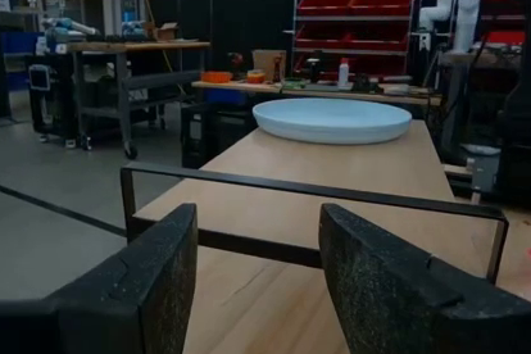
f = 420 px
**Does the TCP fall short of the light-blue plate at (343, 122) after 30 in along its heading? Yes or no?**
no

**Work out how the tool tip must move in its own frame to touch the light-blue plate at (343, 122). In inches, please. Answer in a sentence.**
Go 4.6 in to the right, 2.7 in down and 13.7 in forward.

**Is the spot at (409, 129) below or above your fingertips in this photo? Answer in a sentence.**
In the photo, the spot at (409, 129) is above the fingertips.

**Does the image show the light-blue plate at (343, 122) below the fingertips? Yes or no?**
No.

